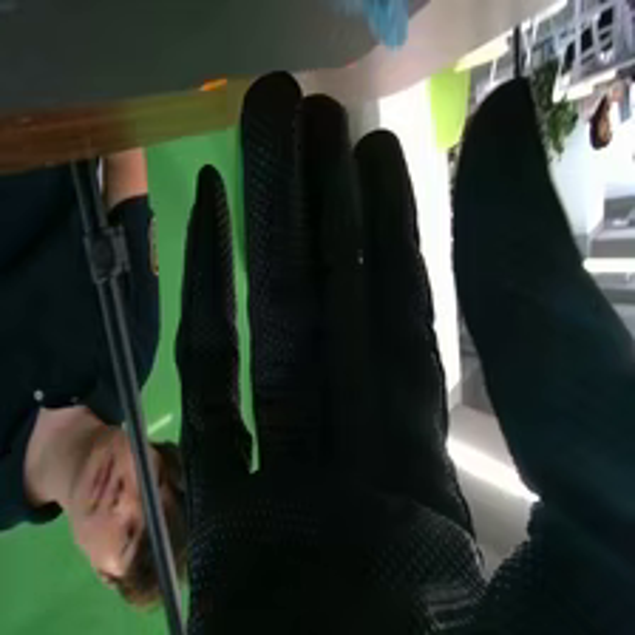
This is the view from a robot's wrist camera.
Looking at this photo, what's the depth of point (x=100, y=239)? 346 mm
